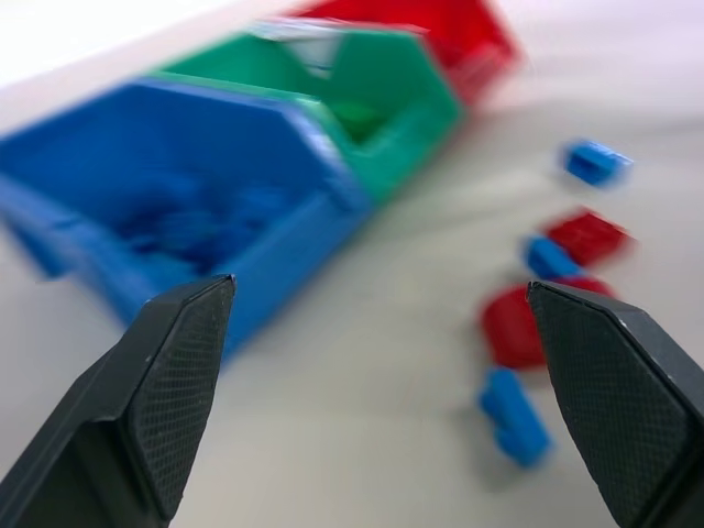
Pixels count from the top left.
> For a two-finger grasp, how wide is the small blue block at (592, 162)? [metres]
0.035
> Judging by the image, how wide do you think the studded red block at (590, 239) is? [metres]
0.029
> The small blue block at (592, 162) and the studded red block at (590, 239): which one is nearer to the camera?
studded red block
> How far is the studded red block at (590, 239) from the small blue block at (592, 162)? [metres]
0.073
